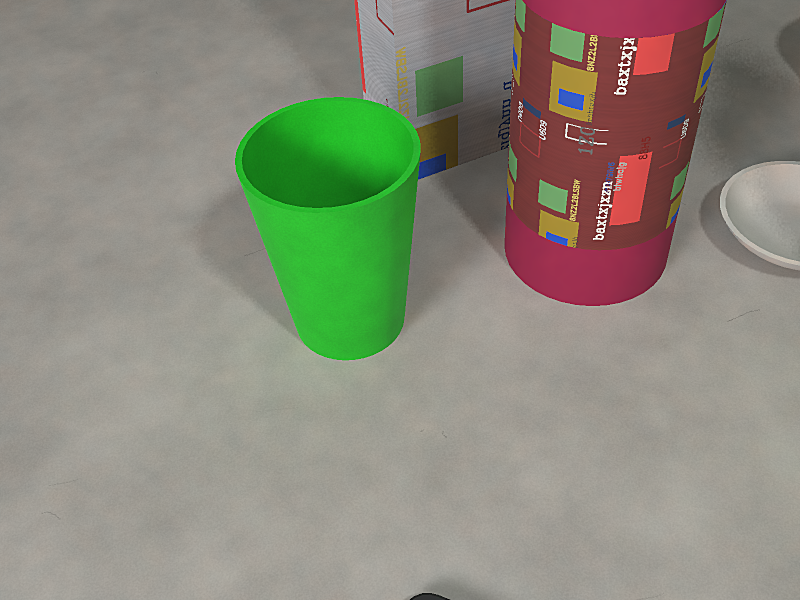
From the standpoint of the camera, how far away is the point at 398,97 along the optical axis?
49.8 cm

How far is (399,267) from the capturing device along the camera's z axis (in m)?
0.419

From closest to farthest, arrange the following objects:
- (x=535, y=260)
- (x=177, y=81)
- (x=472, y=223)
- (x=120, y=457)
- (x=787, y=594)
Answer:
(x=787, y=594) → (x=120, y=457) → (x=535, y=260) → (x=472, y=223) → (x=177, y=81)

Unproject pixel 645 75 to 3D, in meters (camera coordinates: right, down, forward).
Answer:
(0.100, -0.091, 0.370)

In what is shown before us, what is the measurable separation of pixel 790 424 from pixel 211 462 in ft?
0.867

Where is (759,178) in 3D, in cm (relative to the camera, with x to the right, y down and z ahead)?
(20.1, -6.8, 51.1)

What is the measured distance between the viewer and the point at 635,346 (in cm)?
45.1

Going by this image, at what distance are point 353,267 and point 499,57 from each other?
0.184 metres

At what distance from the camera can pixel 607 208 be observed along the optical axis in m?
0.422

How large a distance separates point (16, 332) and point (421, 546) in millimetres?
246

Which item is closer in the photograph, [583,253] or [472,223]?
[583,253]

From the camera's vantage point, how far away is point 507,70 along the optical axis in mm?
521

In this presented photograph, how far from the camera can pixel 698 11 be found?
1.169 ft

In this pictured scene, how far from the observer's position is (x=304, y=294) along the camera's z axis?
1.366ft

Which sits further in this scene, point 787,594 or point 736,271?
point 736,271

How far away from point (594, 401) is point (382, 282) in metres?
0.115

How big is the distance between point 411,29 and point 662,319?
0.646 ft

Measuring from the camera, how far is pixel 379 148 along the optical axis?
0.428m

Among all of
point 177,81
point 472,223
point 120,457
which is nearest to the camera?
point 120,457

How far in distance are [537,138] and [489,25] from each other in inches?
4.39

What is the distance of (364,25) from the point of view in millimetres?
505

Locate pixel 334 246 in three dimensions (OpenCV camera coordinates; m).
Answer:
(-0.028, -0.023, 0.384)

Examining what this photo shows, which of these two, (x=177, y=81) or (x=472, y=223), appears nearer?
(x=472, y=223)
